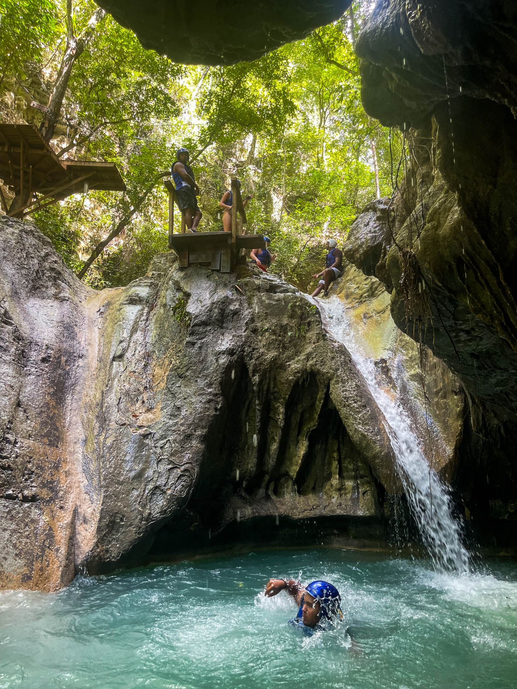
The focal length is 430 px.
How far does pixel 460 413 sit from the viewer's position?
7914 mm

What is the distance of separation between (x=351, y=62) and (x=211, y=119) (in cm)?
448

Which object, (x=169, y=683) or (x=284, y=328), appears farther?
(x=284, y=328)

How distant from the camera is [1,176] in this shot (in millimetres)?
10820

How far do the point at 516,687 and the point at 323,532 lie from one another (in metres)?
4.38

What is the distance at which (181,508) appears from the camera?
6574 millimetres

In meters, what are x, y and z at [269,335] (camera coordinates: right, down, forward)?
(0.21, -0.18, 8.36)

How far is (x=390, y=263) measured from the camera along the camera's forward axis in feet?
20.0

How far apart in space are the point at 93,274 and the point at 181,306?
9.10m

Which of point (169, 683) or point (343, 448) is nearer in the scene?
point (169, 683)

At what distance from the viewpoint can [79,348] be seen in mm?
8273

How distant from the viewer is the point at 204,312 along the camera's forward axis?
829 cm

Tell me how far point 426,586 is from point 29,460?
588 centimetres

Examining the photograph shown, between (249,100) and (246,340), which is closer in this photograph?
(246,340)

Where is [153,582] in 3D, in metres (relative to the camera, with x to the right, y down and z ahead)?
(-1.43, 3.24, 5.88)

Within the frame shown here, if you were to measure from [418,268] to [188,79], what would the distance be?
17.2 metres

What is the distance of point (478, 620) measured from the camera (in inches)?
192

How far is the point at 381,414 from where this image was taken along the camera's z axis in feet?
25.4

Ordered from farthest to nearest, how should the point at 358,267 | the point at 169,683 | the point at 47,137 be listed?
the point at 47,137, the point at 358,267, the point at 169,683

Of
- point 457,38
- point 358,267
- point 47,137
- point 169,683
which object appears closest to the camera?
point 457,38

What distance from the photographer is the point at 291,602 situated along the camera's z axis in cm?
515

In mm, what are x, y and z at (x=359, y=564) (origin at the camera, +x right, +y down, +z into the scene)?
(1619, 3515, 6898)

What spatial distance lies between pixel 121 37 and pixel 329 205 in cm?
1045
